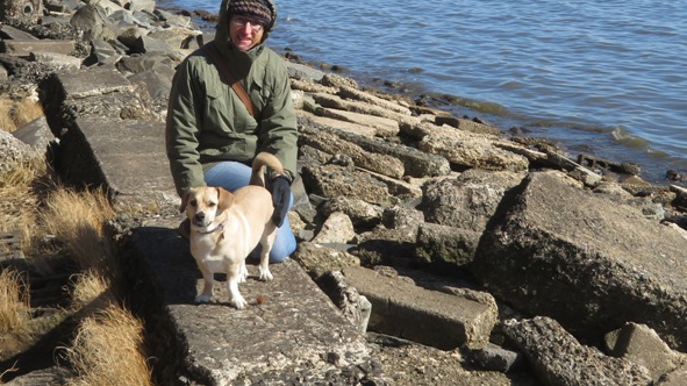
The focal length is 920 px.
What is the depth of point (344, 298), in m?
4.922
